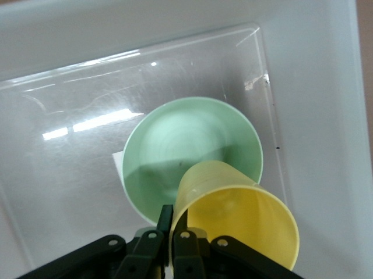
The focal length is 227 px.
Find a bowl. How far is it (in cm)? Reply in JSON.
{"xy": [186, 139], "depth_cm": 23.3}
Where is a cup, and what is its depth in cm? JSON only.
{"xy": [233, 215], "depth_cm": 19.4}
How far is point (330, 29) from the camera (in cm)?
14.9
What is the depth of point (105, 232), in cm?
24.1
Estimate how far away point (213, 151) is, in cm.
23.6
